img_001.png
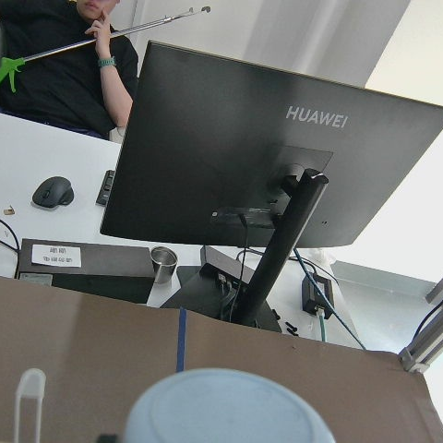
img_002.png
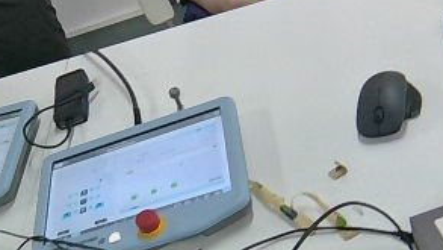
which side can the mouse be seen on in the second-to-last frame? Left
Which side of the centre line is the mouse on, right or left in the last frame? Right
